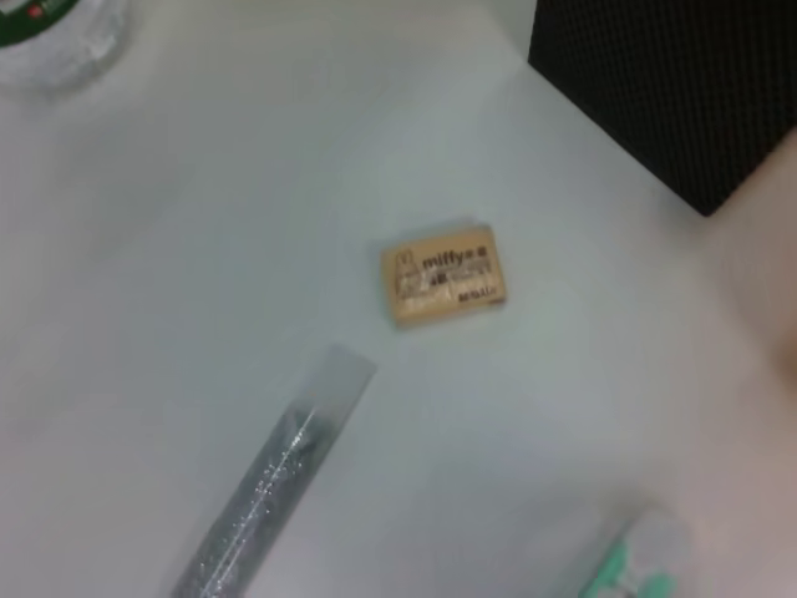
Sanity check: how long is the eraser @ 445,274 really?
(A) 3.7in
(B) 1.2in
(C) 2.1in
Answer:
(B) 1.2in
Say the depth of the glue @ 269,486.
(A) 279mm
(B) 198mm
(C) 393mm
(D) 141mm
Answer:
(B) 198mm
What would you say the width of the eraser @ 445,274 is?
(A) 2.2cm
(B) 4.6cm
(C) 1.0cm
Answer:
(A) 2.2cm
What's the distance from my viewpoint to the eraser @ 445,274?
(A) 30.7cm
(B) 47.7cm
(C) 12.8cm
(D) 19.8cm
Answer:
(D) 19.8cm
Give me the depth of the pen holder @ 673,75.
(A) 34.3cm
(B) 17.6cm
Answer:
(B) 17.6cm
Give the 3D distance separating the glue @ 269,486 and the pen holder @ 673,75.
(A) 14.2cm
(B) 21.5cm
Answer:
(A) 14.2cm
